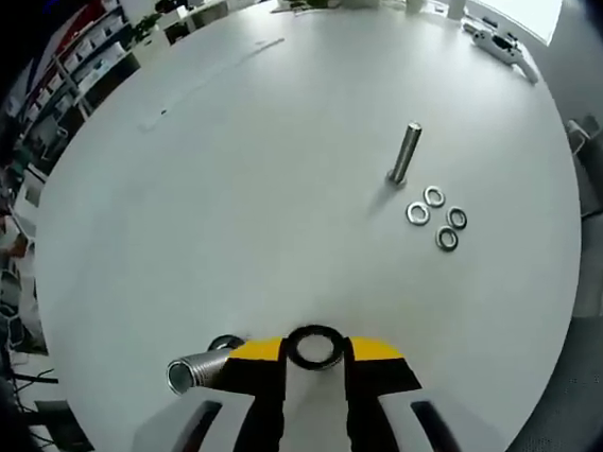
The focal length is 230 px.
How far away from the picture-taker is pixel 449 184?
0.159 metres

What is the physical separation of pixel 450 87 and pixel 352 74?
0.457 ft

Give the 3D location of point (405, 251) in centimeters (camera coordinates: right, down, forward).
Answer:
(7.2, 1.7, 14.4)

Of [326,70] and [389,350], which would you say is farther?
[326,70]

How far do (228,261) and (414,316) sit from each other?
0.447 ft

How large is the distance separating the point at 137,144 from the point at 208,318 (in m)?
0.278

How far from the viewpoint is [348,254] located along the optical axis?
14.9 cm

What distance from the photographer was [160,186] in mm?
203

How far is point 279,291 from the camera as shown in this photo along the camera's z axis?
0.478 feet

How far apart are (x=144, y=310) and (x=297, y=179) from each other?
0.176 meters

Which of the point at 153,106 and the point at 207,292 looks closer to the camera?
the point at 207,292

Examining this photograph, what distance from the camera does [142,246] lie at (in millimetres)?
178

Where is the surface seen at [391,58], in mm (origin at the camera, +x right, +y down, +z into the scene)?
(130, -257, 251)

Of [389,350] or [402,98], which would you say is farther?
[402,98]

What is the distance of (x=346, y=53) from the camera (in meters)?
0.265

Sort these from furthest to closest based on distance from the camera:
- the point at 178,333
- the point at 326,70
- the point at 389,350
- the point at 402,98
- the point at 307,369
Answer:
the point at 326,70, the point at 402,98, the point at 178,333, the point at 307,369, the point at 389,350

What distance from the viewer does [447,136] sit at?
0.588 ft

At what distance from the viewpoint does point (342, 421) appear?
10.4 cm

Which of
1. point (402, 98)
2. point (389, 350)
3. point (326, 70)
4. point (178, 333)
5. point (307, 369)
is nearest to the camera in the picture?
point (389, 350)

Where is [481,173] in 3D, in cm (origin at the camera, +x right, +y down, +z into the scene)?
(16.8, -5.4, 15.9)

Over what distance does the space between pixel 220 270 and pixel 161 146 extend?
0.191 m

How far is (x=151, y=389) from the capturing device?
124 millimetres

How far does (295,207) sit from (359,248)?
0.184 feet
